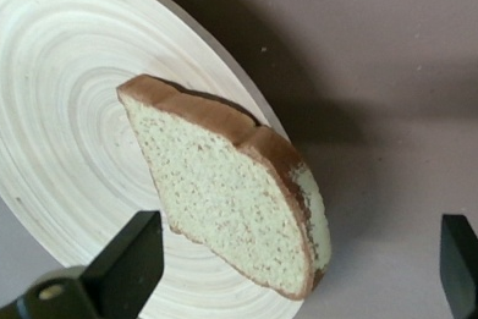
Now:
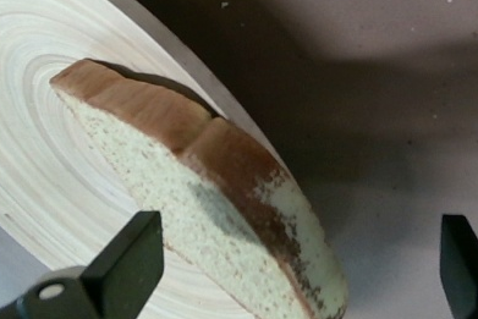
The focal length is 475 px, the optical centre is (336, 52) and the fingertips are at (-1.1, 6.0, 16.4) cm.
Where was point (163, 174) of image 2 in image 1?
[212, 162]
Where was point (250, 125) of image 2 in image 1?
[283, 133]
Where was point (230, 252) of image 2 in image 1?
[252, 221]
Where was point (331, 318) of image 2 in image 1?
[320, 270]
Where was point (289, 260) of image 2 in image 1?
[303, 221]
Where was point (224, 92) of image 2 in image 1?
[269, 109]
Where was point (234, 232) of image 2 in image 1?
[265, 202]
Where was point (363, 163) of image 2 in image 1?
[344, 172]
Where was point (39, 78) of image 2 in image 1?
[91, 84]
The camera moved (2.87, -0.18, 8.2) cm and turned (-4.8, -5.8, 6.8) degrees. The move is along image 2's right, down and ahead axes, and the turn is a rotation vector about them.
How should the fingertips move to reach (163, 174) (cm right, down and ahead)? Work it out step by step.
Match in image 1: (212, 162)
Lens distortion: small
Without the rotation = (212, 162) rotated by (4.8, 5.8, -6.8) degrees = (275, 130)
Disparity in x = 275 − 163 = 112 px
Pixels from centre = 275 − 336 = -61 px
Depth = (focal length × move right − pixels from centre × move ahead) ÷ disparity = (475 × 2.87 − (-61) × 8.2) ÷ 112 = (1363.25 − (-500.2)) ÷ 112 = 1863.45 ÷ 112 = 16.6 cm
Right of the camera = (x − centre x) × depth ÷ focal length = (163 − 336) × 16.6 ÷ 475 = -6.0 cm
Down from the camera = (y − centre y) × depth ÷ focal length = (174 − 52) × 16.6 ÷ 475 = 4.3 cm
Offset = (right, down, depth) − fingertips = (-6.0, 4.3, 16.6) − (-1.1, 6.0, 16.4) = (-4.9, -1.7, 0.2) cm
Between the fingers? no
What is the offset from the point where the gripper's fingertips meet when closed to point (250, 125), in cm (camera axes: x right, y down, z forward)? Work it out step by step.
Match in image 1: (283, 133)
Lens distortion: small
Without the rotation = (283, 133) rotated by (4.8, 5.8, -6.8) degrees = (339, 95)
Disparity in x = 339 − 250 = 89 px
Pixels from centre = 339 − 336 = 3 px
Depth = (focal length × move right − pixels from centre × move ahead) ÷ disparity = (475 × 2.87 − 3 × 8.2) ÷ 89 = (1363.25 − 24.6) ÷ 89 = 1338.65 ÷ 89 = 15.0 cm
Right of the camera = (x − centre x) × depth ÷ focal length = (250 − 336) × 15.0 ÷ 475 = -2.7 cm
Down from the camera = (y − centre y) × depth ÷ focal length = (125 − 52) × 15.0 ÷ 475 = 2.3 cm
Offset = (right, down, depth) − fingertips = (-2.7, 2.3, 15.0) − (-1.1, 6.0, 16.4) = (-1.6, -3.7, -1.4) cm
Between the fingers? no
